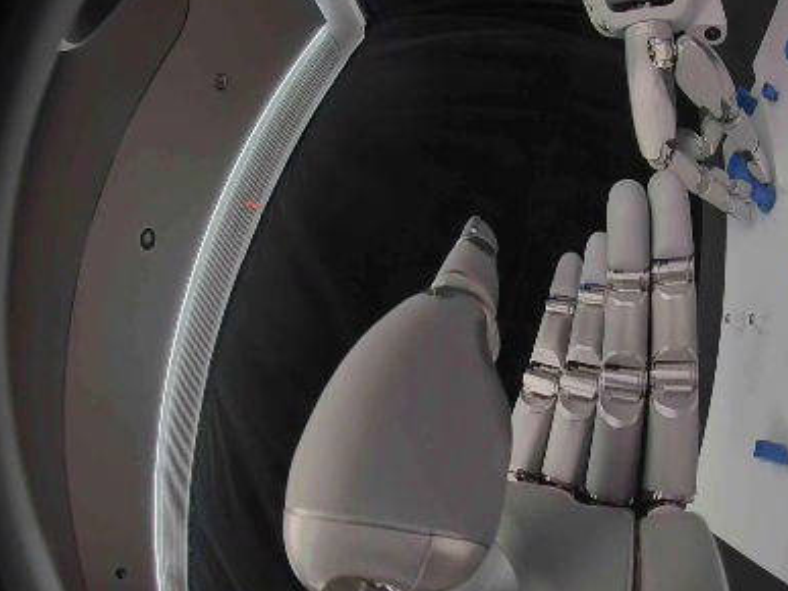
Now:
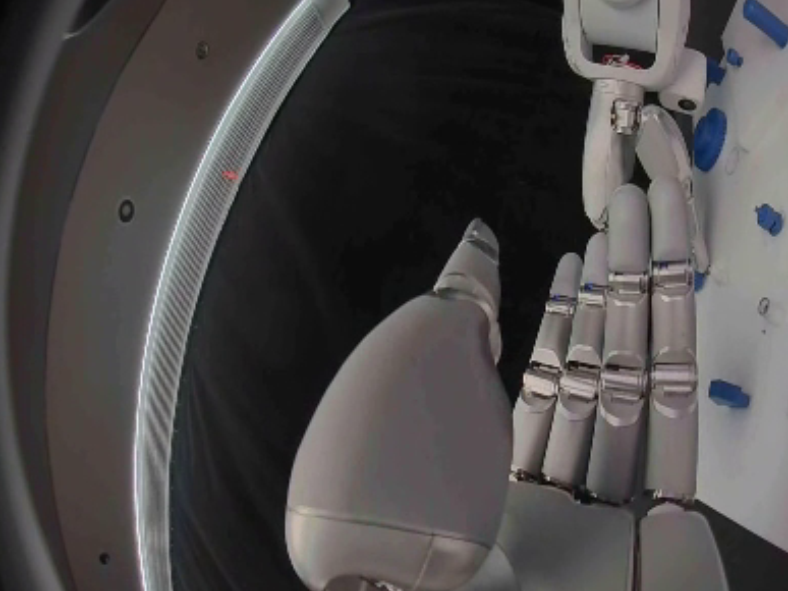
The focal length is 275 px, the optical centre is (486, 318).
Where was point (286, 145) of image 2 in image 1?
[305, 176]
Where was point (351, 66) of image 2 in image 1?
[368, 95]
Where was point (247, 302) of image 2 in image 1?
[270, 333]
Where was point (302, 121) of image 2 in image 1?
[321, 151]
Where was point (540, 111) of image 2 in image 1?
[561, 136]
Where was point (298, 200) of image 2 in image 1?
[319, 232]
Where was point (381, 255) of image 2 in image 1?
[406, 289]
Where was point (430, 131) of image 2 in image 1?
[451, 161]
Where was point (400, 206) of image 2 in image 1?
[423, 239]
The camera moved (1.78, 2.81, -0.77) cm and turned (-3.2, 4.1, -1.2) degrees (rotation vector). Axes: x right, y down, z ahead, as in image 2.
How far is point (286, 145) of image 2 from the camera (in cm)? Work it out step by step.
Match in image 1: (305, 176)
Lens distortion: too large to triangulate
Depth ≈ 92.6 cm
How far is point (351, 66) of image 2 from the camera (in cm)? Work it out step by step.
Match in image 1: (368, 95)
Lens distortion: too large to triangulate
Depth ≈ 93.3 cm
